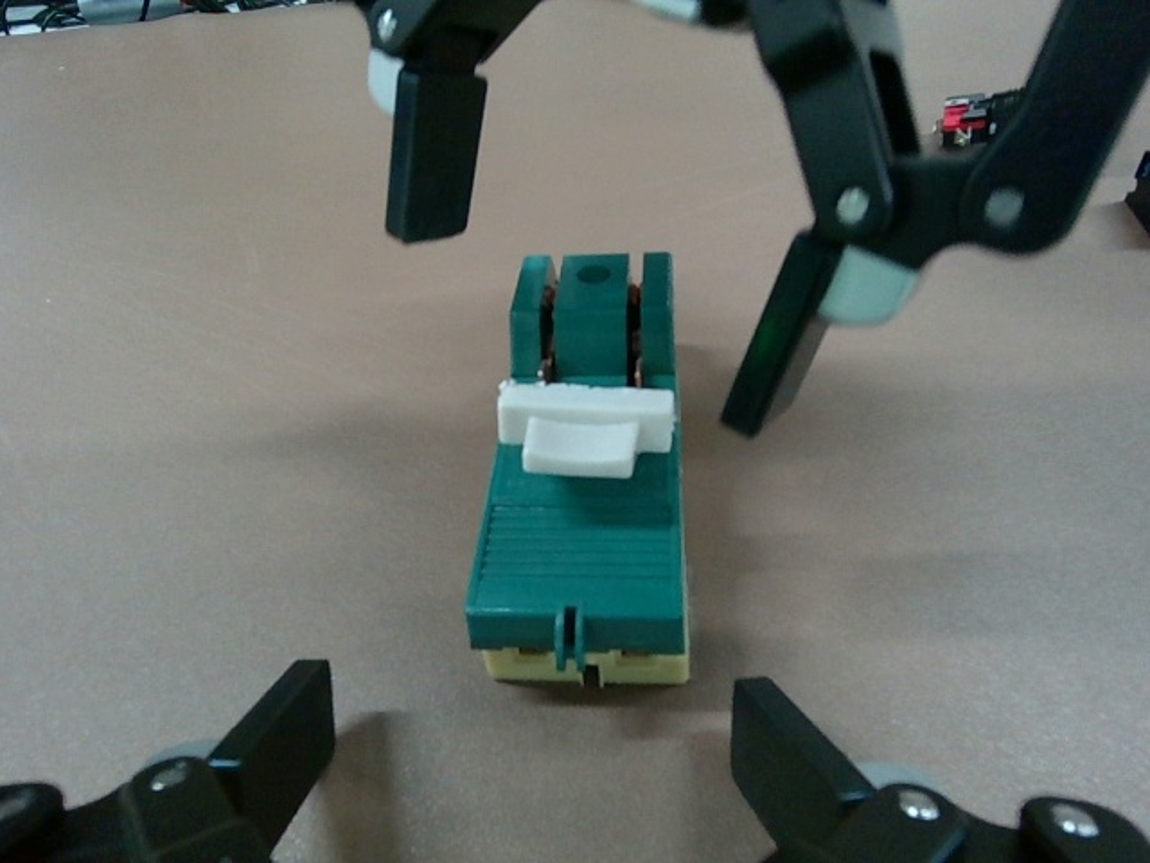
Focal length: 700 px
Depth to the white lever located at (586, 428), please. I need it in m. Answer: 0.144 m
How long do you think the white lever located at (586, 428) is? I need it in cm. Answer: 3.6 cm
